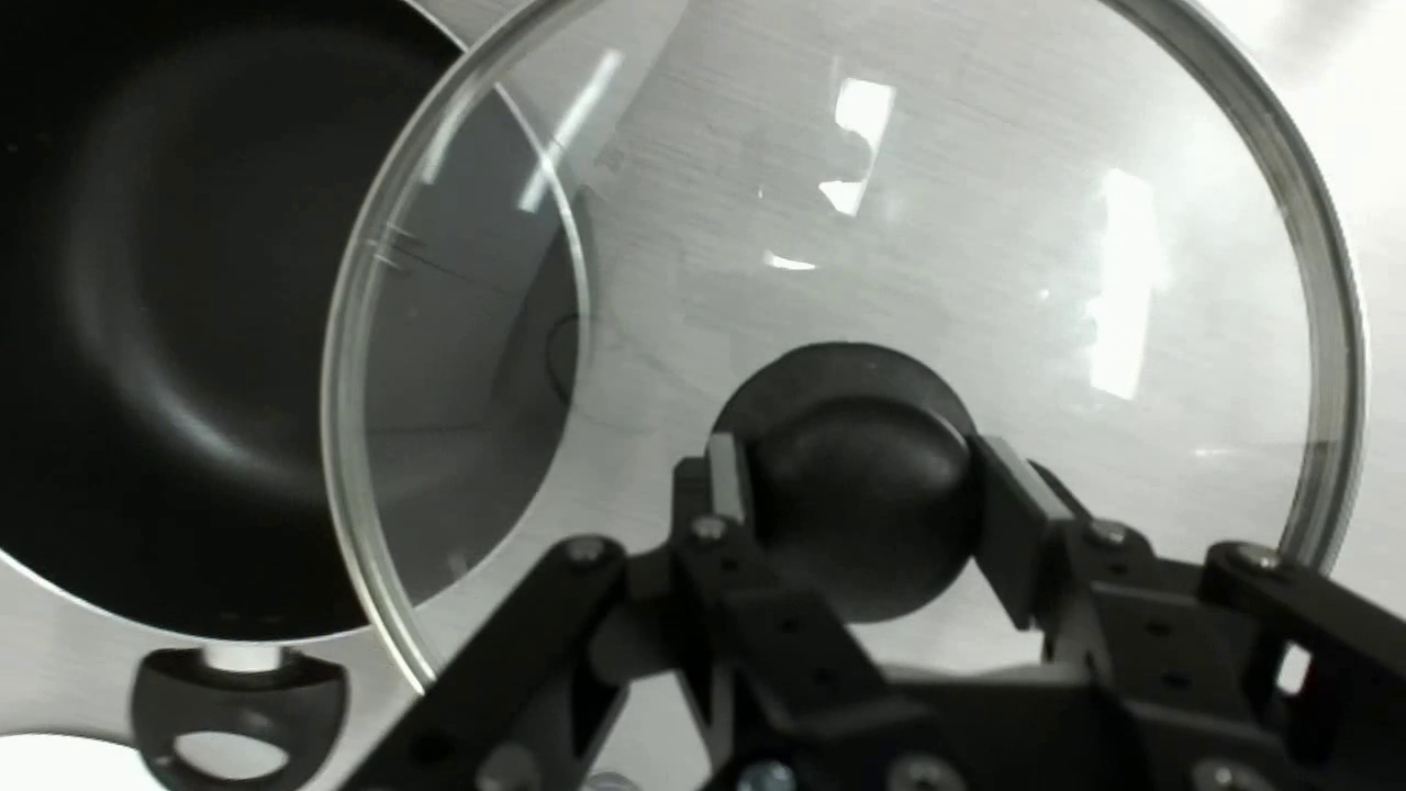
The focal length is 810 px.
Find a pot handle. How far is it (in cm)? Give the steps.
Pixel: (280, 706)
Edge pixels: (132, 720), (343, 720)
Span in the image = 343 - 132 = 211 px
Physical span ≈ 8.4 cm
Depth = focal length × physical span / span in the image = 810 × 8.4 / 211 = 32.2 cm
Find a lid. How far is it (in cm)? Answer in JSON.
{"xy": [705, 185], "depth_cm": 37.4}
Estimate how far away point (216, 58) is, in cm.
33.7
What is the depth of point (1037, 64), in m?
0.362
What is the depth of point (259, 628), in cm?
32.4
